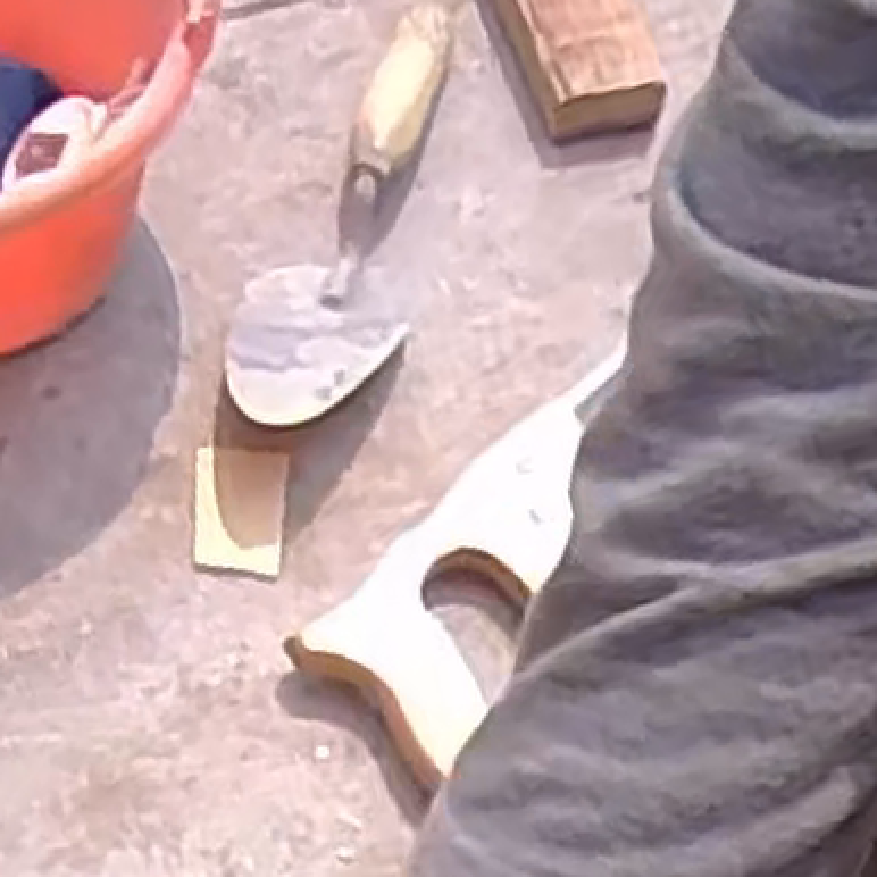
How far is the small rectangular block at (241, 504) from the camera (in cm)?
80.0
